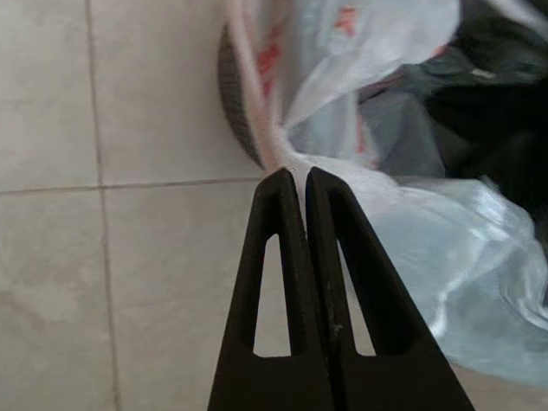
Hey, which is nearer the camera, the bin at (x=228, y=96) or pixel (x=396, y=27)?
pixel (x=396, y=27)
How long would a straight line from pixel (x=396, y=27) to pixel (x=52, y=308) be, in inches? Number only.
14.8
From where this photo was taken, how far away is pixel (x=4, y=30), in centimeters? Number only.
39.6
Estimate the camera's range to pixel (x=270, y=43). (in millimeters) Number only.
174
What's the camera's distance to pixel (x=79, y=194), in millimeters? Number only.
430
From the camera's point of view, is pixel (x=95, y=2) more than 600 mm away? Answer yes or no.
no
